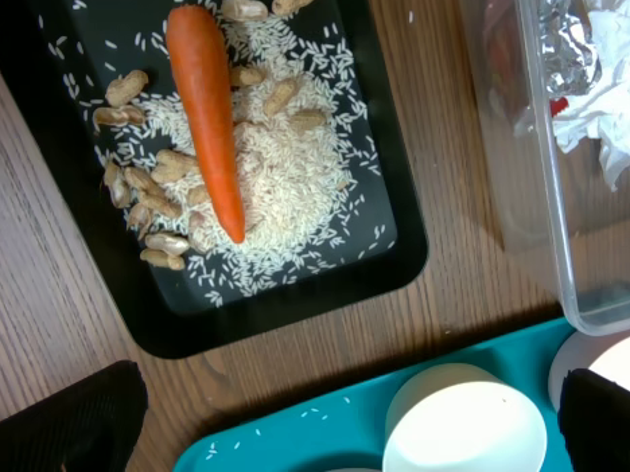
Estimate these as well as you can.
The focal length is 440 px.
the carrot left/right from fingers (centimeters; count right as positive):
-8.3
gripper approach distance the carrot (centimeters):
17.7
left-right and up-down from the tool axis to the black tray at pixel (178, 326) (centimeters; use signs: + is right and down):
(-11.7, 11.2)
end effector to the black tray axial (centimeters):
16.2
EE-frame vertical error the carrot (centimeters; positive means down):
-6.2
